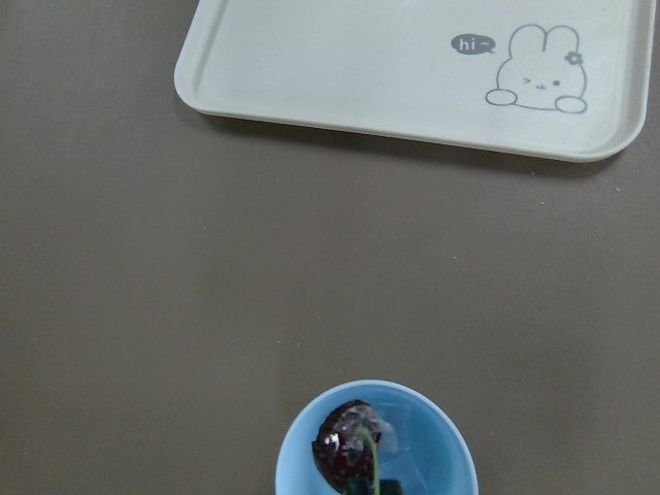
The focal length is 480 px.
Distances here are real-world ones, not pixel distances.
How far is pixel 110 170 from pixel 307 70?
16.0 centimetres

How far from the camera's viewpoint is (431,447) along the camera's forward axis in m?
0.216

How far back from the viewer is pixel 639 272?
0.262 metres

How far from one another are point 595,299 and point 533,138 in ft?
0.335

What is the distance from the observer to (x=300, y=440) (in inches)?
7.82

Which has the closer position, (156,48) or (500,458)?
(500,458)

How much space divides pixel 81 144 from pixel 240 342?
200 millimetres

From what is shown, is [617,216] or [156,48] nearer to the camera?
[617,216]

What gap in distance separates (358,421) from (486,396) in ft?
0.336

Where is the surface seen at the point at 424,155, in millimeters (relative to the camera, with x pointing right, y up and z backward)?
(60, 58, -305)

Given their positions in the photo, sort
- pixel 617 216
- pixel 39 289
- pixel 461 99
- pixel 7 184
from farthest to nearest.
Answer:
1. pixel 7 184
2. pixel 39 289
3. pixel 461 99
4. pixel 617 216

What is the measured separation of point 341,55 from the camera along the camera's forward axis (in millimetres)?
335

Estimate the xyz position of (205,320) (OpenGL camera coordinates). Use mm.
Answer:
(-80, -47, -303)

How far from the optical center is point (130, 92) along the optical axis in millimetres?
363

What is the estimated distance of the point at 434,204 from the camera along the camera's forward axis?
295 mm

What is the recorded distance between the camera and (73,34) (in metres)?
0.391

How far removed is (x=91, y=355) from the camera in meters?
0.311

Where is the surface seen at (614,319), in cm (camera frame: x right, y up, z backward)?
(15.4, -4.0, -25.9)

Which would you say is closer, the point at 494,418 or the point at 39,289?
the point at 494,418

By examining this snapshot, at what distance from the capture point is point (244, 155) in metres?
0.330

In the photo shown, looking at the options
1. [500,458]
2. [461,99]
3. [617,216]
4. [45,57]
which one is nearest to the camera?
[500,458]

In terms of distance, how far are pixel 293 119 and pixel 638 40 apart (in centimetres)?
22.2

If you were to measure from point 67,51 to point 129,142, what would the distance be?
113mm
